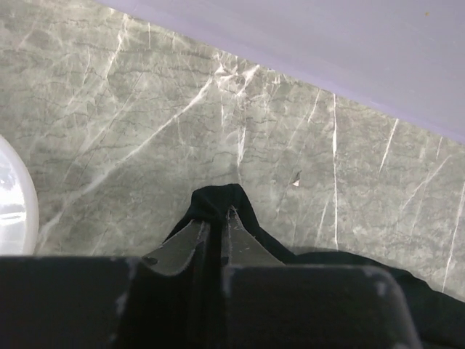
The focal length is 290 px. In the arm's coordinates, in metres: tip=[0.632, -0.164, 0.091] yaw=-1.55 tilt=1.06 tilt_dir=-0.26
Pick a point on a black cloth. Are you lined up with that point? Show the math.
Black cloth: pixel (438, 314)
Where the gripper would land, going straight down: (184, 209)
Offset right in the picture ~ 0.291 m
Offset up in the picture ~ -0.114 m
Picture right, in the arm's axes = (cos(yaw), sin(yaw)) = (cos(-1.55), sin(-1.55)) = (0.021, -1.000)
Picture up, in the arm's axes = (-sin(yaw), cos(yaw)) = (1.000, 0.021)
Move = offset right * picture right + offset up * picture up = 0.291 * (0.021, -1.000) + (-0.114) * (1.000, 0.021) = (-0.108, -0.293) m
Goal = tip + move = (0.632, -0.164) + (-0.108, -0.293) = (0.524, -0.457) m
Distance to move = sqrt((-0.108)**2 + (-0.293)**2) = 0.312 m
Lined up (within 0.02 m)? 0.312 >= 0.02, so no
